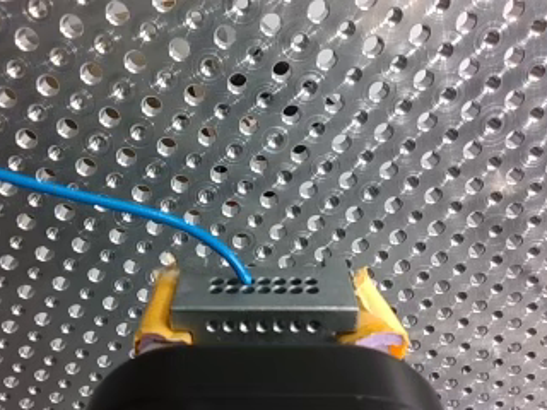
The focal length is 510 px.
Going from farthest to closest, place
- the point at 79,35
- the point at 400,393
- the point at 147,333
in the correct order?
1. the point at 79,35
2. the point at 147,333
3. the point at 400,393

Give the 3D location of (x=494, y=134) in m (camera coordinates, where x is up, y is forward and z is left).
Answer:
(0.033, 0.250, -0.105)

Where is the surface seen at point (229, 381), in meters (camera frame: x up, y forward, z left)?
(-0.027, 0.078, 0.007)

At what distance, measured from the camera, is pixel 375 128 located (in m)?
0.24

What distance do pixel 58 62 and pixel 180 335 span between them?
15.8 centimetres

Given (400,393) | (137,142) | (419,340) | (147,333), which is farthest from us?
(419,340)

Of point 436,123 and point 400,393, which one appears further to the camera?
point 436,123

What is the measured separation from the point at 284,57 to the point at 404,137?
69mm

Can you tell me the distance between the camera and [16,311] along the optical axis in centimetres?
28.3

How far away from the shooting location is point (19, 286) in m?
0.27

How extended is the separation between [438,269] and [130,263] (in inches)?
6.62

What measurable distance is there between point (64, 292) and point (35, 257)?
0.03 meters

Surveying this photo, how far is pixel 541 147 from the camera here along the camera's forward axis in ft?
0.84

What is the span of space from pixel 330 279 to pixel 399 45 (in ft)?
0.47

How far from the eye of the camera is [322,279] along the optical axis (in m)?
0.12

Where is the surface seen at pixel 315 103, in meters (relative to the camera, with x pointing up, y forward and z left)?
(0.046, 0.236, -0.019)

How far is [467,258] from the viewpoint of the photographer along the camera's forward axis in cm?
28.5

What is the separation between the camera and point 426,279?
290 millimetres

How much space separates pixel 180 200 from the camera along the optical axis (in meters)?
0.26

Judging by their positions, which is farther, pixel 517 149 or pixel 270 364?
pixel 517 149

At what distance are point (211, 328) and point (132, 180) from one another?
5.95 inches

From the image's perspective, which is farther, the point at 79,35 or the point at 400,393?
the point at 79,35

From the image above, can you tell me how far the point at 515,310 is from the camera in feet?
1.00
